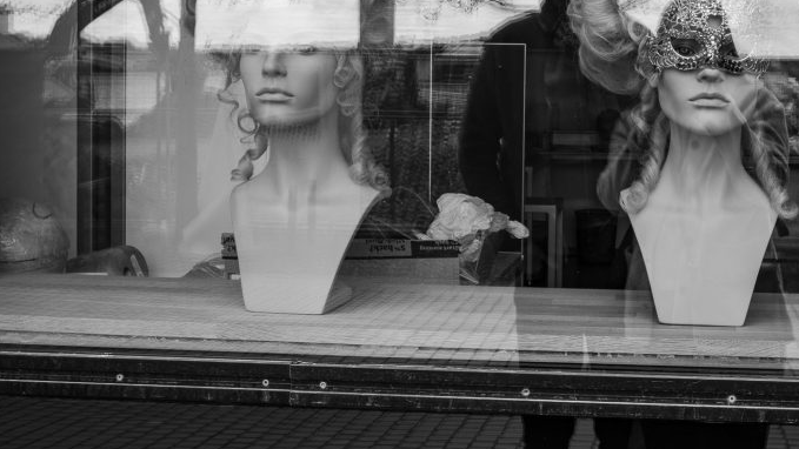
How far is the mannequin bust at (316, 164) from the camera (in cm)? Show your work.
Endpoints: (306, 46), (317, 315)
Real size ≈ 39.4 cm
Size in the image = √((317 − 306)² + (315 − 46)²) = 269 px
Focal length ≈ 1040 px
Depth = focal length × real size / size in the image = 1040 × 39.4 / 269 = 152.3 cm
